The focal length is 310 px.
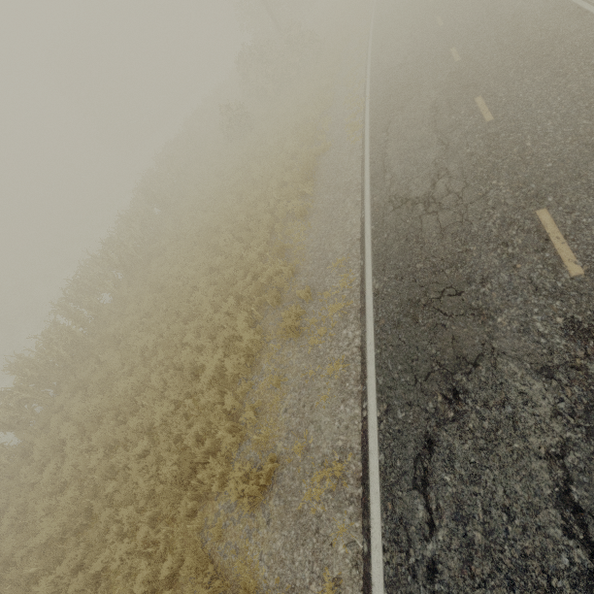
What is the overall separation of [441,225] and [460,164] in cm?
225

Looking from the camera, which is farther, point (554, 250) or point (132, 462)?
point (132, 462)

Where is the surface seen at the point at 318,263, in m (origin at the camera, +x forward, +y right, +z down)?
(9.27, 0.65, -1.00)

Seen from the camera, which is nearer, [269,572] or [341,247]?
[269,572]

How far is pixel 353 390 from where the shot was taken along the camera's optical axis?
626 cm

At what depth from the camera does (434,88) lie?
1147cm

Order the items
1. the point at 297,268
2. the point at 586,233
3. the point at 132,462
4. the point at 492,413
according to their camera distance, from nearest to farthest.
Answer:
the point at 492,413
the point at 586,233
the point at 132,462
the point at 297,268

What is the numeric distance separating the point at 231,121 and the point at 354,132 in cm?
1089

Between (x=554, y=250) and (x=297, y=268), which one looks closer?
(x=554, y=250)

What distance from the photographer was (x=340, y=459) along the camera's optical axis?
563 cm

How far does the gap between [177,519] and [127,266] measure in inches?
514

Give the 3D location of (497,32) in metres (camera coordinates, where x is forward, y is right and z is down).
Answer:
(11.62, 7.50, -9.90)

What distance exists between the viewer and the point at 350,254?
8751 mm

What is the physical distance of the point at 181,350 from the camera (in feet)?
31.8

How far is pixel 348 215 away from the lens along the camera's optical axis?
989cm

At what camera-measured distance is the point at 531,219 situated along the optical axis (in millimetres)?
6248

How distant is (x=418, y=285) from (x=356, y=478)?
3984mm

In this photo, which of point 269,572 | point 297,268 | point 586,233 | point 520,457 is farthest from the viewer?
point 297,268

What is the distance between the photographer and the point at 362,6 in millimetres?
27408

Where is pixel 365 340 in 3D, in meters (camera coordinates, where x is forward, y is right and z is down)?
(6.71, 1.48, 0.93)

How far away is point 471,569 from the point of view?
3.87 meters
